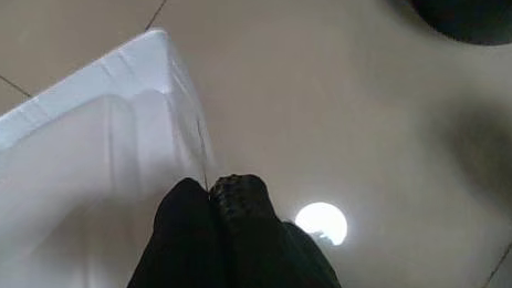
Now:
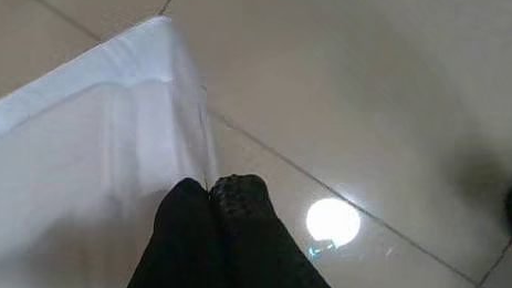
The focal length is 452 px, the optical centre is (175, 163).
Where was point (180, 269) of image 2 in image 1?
on the gripper
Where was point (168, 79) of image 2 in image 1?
moved
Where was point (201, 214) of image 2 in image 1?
on the gripper
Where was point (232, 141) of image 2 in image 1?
hidden
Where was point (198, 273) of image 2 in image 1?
on the gripper
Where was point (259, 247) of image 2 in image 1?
on the gripper
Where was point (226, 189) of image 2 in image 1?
on the gripper
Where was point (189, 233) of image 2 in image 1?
on the gripper
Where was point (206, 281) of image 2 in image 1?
on the gripper
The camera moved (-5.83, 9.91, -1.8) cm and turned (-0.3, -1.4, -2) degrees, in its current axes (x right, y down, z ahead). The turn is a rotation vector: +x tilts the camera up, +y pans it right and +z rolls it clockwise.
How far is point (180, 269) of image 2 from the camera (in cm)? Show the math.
In image 1: it moves with the camera, so can't triangulate
Depth ≈ 6.6 cm
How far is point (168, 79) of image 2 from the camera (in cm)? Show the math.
In image 1: it moved, so can't triangulate
Depth ≈ 13.6 cm
